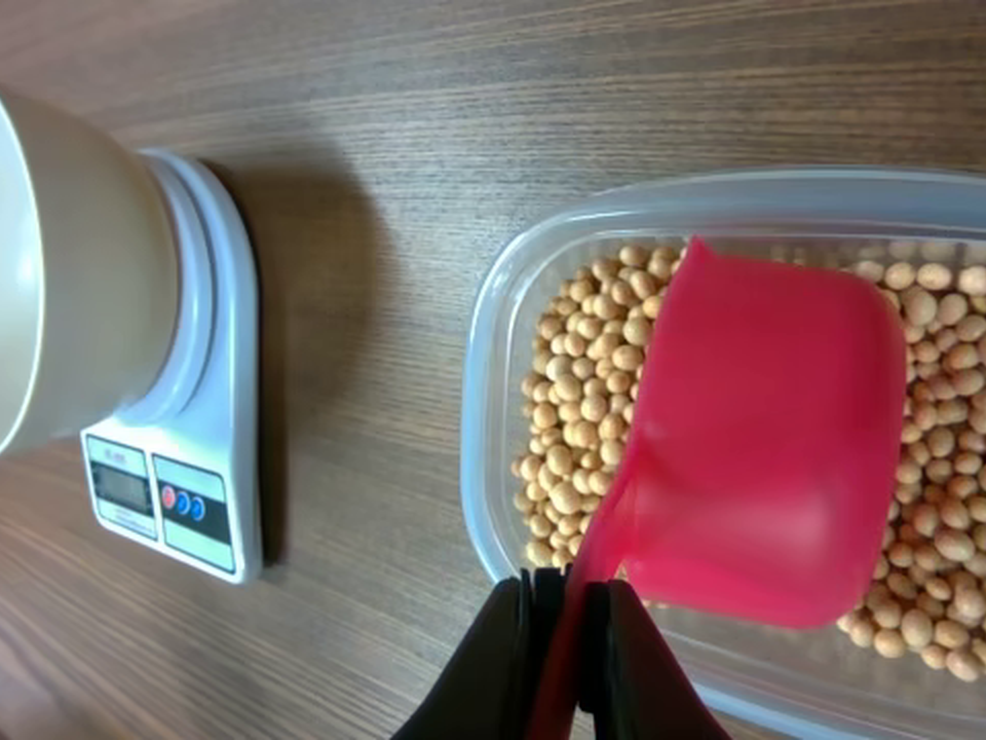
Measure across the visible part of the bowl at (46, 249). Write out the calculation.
True size ≈ 13.6 cm
Opposite edges: (47, 105), (47, 440)
Size in pixels = 440 − 105 = 335 px
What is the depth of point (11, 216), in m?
0.34
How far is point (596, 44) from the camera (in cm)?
23.7
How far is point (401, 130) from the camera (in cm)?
28.6
